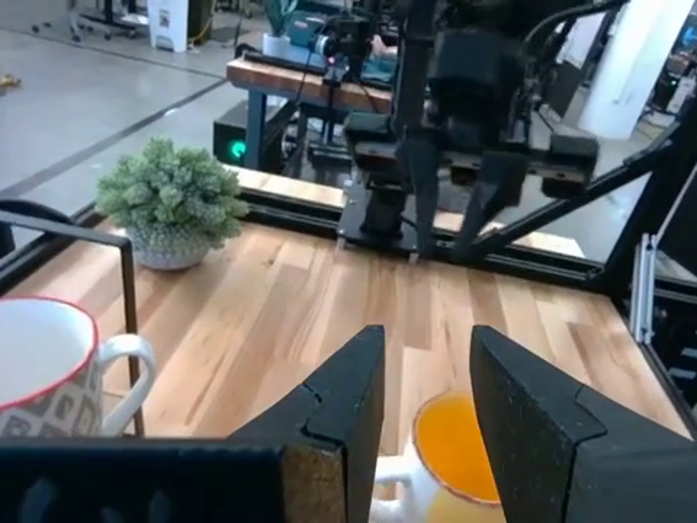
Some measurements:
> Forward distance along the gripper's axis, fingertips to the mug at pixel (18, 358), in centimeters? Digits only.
11
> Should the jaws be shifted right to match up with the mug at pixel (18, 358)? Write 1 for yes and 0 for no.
0
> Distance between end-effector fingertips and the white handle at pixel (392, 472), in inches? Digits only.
9
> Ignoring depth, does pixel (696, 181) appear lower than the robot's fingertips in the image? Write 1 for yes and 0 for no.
0
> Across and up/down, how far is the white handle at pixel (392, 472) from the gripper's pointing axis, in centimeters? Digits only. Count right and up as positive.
[-1, -17]
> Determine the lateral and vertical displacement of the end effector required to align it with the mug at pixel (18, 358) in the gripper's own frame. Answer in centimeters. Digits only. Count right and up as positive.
[-20, -7]
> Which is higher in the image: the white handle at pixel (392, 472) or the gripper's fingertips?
the gripper's fingertips
